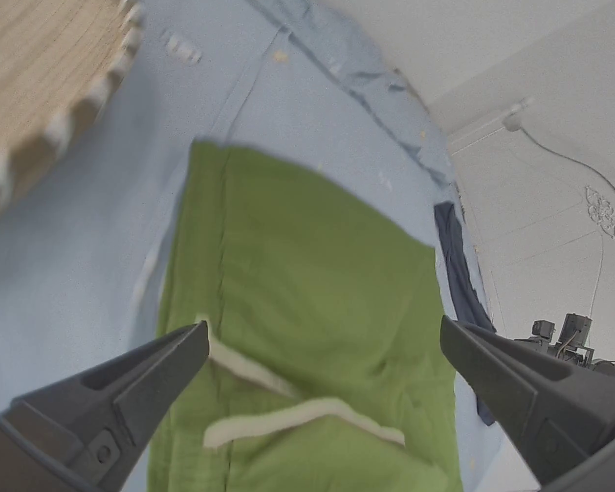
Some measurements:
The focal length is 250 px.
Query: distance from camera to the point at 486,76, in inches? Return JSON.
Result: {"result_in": 46.5}
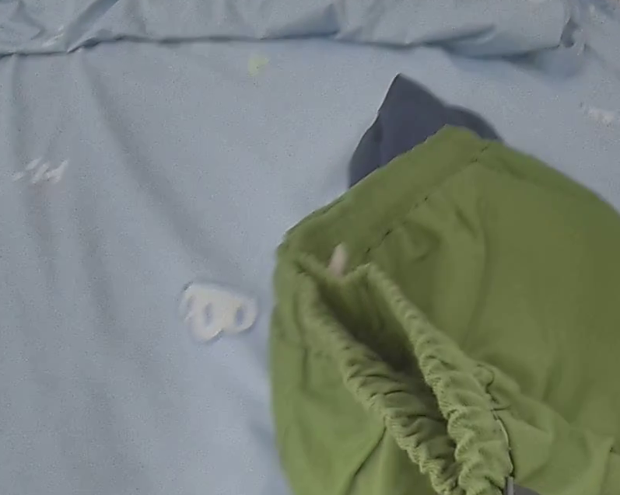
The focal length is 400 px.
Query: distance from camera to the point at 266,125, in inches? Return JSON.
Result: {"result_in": 13.7}
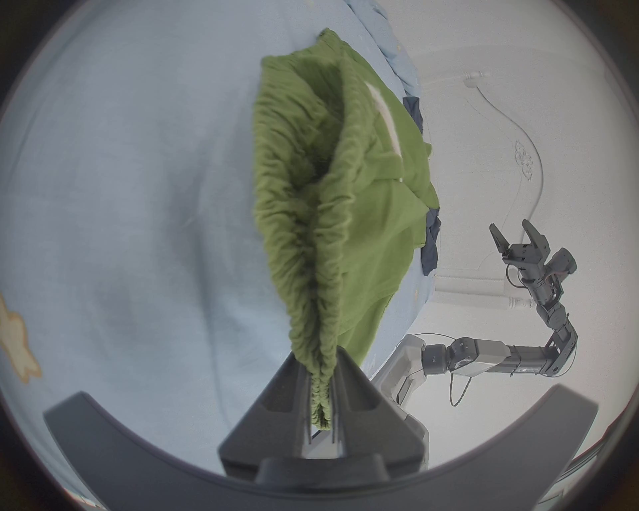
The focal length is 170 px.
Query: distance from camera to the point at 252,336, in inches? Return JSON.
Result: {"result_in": 3.4}
